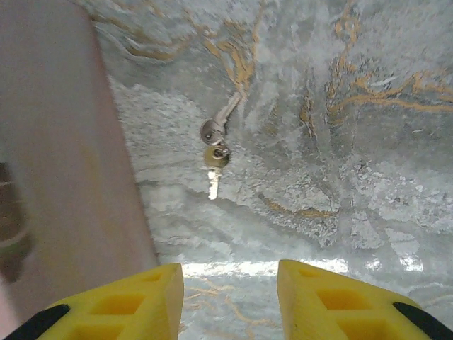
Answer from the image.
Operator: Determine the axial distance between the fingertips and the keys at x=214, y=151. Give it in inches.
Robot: 2.7 inches
